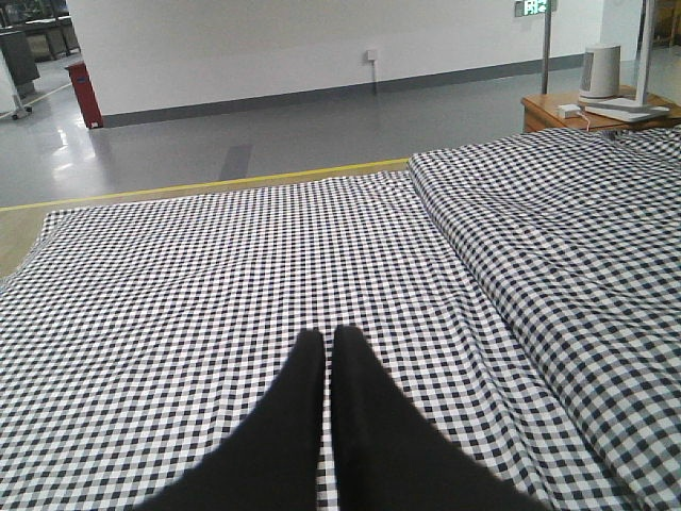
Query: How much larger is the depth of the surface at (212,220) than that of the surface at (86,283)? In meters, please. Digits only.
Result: 0.23
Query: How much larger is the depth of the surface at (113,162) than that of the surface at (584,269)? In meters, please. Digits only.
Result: 2.88
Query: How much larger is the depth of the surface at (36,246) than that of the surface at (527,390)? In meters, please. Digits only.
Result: 0.60
